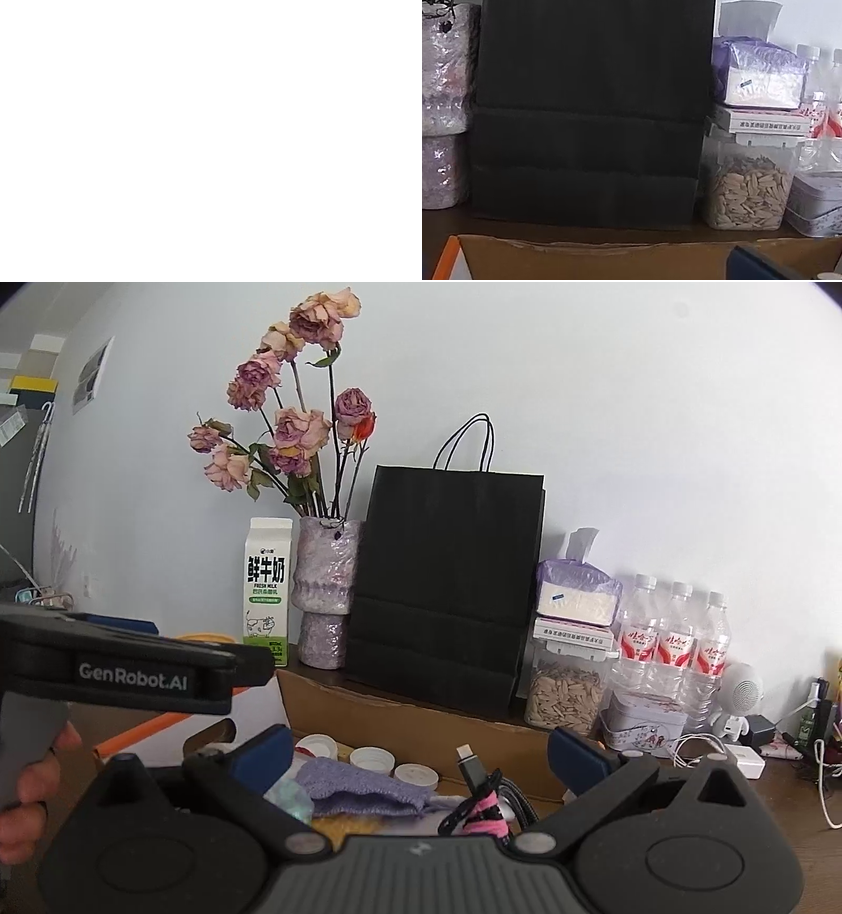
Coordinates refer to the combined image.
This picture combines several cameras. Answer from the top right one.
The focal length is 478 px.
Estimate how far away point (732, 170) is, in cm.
51.7
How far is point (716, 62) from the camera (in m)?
0.495
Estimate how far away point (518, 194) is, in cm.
53.1
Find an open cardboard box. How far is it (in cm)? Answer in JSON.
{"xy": [579, 268], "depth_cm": 33.6}
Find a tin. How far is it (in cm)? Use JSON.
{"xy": [831, 203], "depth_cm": 50.5}
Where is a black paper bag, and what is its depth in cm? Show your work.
Location: (594, 83)
Endpoints: (481, 32), (710, 54)
Size in pixels = √((710 - 481)² + (54 - 32)²) = 230 px
Physical size ≈ 24.5 cm
Distance from the camera = focal length · physical size / size in pixels = 478 · 24.5 / 230 = 50.9 cm
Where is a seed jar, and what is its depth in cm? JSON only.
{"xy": [747, 185], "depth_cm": 51.7}
